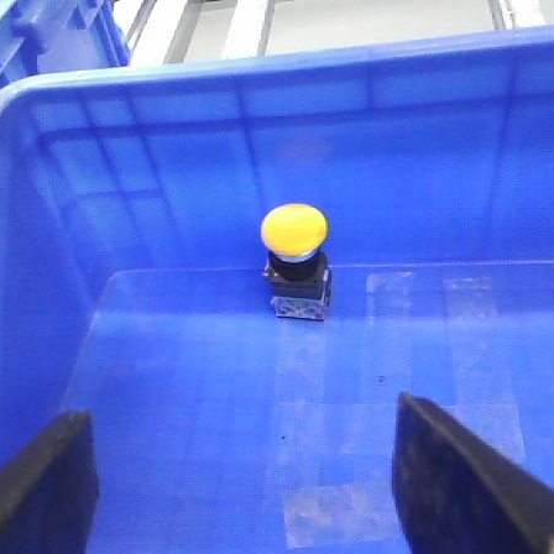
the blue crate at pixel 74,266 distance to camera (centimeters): 42.1
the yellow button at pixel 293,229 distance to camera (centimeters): 35.4
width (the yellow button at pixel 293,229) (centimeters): 3.8
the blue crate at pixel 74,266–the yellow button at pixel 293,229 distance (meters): 0.160
